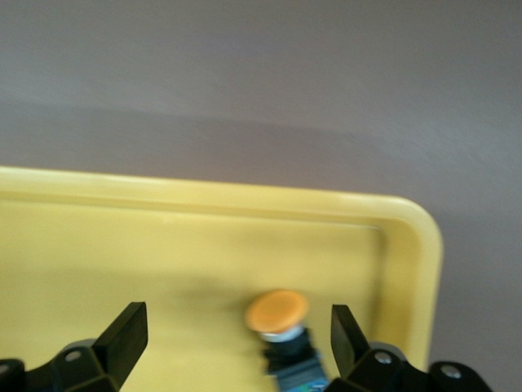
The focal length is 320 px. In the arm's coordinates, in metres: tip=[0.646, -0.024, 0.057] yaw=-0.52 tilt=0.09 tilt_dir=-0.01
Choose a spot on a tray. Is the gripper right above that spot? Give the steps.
Tray: at (123, 254)
Going straight down, the gripper lands at: (240, 276)
Gap right in the picture: about -0.079 m
Gap up in the picture: about 0.018 m
Picture right, in the arm's axes = (cos(yaw), sin(yaw)) = (cos(-0.52), sin(-0.52)) = (0.868, -0.497)
Picture up, in the arm's axes = (-sin(yaw), cos(yaw)) = (0.497, 0.868)
Move = gap right * picture right + gap up * picture up = -0.079 * (0.868, -0.497) + 0.018 * (0.497, 0.868) = (-0.060, 0.055) m
Target = tip + move = (0.646, -0.024) + (-0.060, 0.055) = (0.586, 0.031) m
Distance to move = sqrt((-0.060)^2 + 0.055^2) = 0.081 m
Lined up (within 0.02 m)? 0.081 >= 0.02, so no
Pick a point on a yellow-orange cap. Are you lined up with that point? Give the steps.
Yellow-orange cap: at (279, 312)
Going straight down, the gripper lands at: (240, 276)
Gap right in the picture: about 0.025 m
Gap up in the picture: about -0.017 m
Picture right, in the arm's axes = (cos(yaw), sin(yaw)) = (cos(-0.52), sin(-0.52)) = (0.868, -0.497)
Picture up, in the arm's axes = (-sin(yaw), cos(yaw)) = (0.497, 0.868)
Move = gap right * picture right + gap up * picture up = 0.025 * (0.868, -0.497) + (-0.017) * (0.497, 0.868) = (0.013, -0.027) m
Target = tip + move = (0.646, -0.024) + (0.013, -0.027) = (0.659, -0.051) m
Distance to move = sqrt(0.013^2 + (-0.027)^2) = 0.030 m
Lined up (within 0.02 m)? 0.030 >= 0.02, so no
